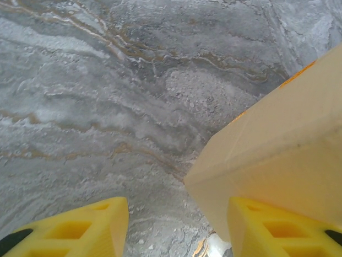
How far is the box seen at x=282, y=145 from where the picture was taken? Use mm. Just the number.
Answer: 68
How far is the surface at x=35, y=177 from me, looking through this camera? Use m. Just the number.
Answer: 0.110
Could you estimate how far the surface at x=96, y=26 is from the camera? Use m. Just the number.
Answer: 0.154
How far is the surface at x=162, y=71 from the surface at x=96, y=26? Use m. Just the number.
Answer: 0.057
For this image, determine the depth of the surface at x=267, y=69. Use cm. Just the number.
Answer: 23.3
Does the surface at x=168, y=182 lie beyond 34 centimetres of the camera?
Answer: Nope.
